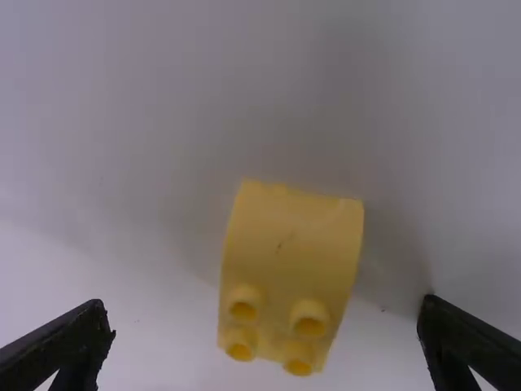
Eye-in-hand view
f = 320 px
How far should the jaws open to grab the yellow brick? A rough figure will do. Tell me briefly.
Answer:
Looks like 3 cm.
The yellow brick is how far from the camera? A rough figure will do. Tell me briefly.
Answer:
Estimated at 7 cm.
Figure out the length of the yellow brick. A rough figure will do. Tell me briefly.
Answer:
Looks like 5 cm.
